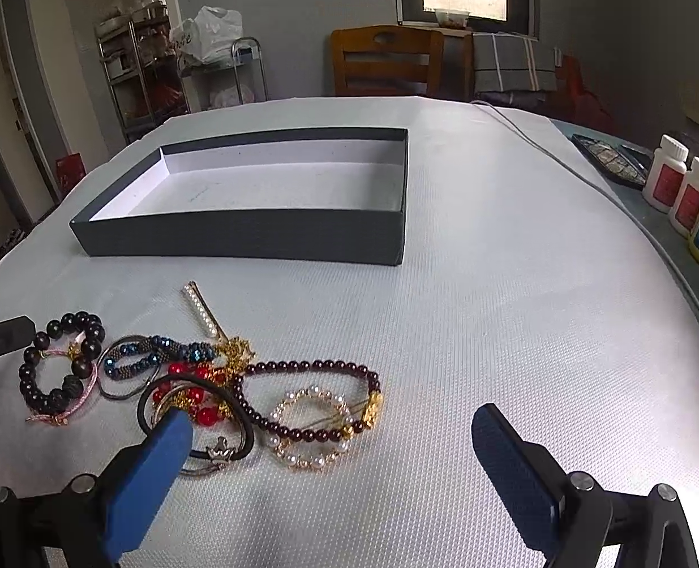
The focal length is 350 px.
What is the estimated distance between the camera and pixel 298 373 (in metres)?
0.173

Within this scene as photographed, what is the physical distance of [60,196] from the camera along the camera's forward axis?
69.28 inches

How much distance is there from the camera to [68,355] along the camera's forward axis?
0.180 meters

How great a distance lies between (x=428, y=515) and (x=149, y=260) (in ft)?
0.881

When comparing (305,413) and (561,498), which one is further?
(305,413)

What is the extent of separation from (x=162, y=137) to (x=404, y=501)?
0.676 m

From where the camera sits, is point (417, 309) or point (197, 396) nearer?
point (197, 396)

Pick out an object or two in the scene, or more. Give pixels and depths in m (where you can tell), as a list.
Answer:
- dark red bracelet (311, 368)
- pearl ring (314, 461)
- pearl clip (200, 309): 0.204 m
- chair (384, 63): 1.090 m
- hair tie (197, 413)

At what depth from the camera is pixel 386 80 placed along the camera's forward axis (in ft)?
3.751

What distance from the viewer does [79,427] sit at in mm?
143

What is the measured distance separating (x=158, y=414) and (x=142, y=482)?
9.3cm

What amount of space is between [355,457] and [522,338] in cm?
11.5

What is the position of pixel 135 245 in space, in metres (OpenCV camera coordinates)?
(-0.177, -0.036, 0.251)

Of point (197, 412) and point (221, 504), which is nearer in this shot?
point (221, 504)

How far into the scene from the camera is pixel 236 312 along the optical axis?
0.206m

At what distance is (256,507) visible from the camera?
0.121 meters

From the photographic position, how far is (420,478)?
0.129 m

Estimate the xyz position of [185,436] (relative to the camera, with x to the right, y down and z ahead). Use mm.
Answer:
(-54, 50, 98)
